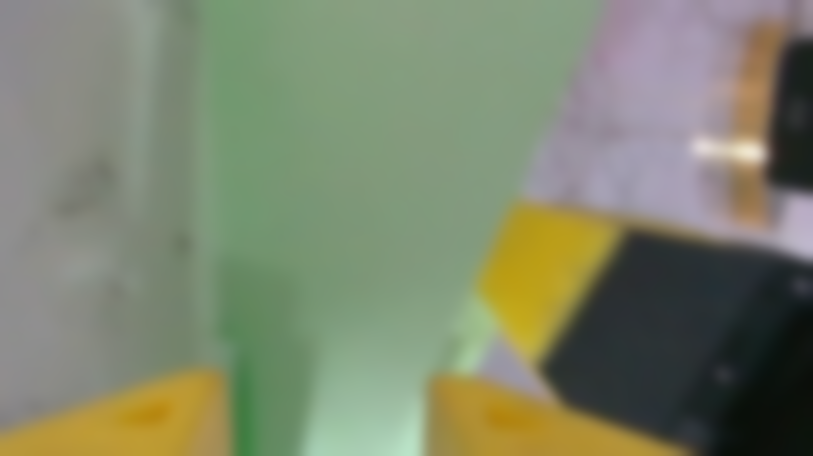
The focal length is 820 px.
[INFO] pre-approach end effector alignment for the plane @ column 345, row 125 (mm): right: 2, then up: 5
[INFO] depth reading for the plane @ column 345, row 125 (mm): 150
